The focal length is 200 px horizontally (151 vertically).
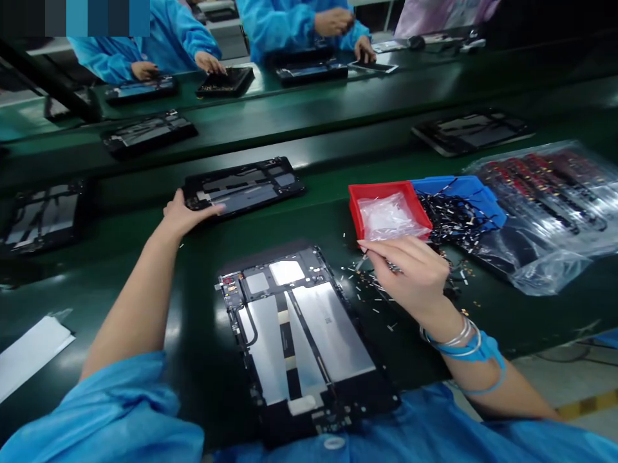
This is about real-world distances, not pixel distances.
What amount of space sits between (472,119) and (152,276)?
31.32 inches

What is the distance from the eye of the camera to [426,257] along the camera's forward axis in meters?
0.20

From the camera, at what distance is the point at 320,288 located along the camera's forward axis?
268mm

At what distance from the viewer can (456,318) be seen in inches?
8.46

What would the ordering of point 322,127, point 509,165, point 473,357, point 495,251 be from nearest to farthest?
point 473,357
point 495,251
point 509,165
point 322,127

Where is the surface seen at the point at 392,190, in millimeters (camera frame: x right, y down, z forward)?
(156, -102, 374)

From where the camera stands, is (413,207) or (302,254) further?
(413,207)

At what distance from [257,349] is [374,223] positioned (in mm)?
280

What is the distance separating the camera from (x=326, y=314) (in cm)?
25.6

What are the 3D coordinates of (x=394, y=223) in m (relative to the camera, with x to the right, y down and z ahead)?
(0.143, -0.018, 0.336)

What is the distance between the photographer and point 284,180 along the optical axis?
43.5 cm

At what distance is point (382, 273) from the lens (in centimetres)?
21.7

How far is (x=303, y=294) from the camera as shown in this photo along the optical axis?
26.8 cm

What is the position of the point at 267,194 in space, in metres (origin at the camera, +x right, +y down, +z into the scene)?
(-0.086, -0.100, 0.411)

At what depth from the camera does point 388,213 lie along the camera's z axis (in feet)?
1.15

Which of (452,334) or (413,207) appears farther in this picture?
(413,207)

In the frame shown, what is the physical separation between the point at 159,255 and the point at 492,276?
1.661ft

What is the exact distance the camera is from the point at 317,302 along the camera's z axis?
0.26 meters

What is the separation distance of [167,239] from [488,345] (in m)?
0.42

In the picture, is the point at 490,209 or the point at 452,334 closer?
the point at 452,334

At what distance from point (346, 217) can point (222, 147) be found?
451 millimetres

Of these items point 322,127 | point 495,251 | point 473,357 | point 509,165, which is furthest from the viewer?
point 322,127

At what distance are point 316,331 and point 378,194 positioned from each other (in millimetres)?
311
